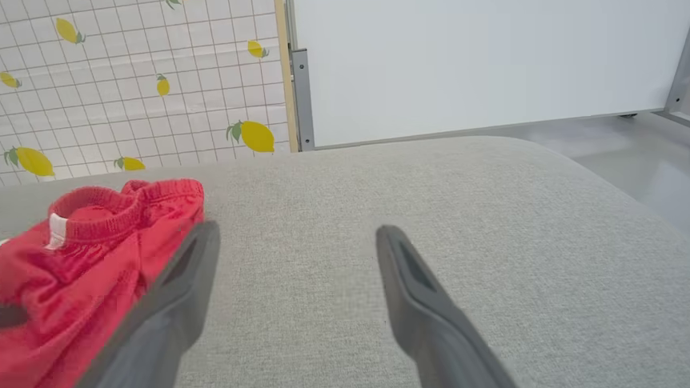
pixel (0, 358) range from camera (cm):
18
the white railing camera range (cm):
white railing not found
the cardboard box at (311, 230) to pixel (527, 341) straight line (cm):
not found
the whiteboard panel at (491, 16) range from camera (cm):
111
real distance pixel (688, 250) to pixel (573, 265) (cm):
10
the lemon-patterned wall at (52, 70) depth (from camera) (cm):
82
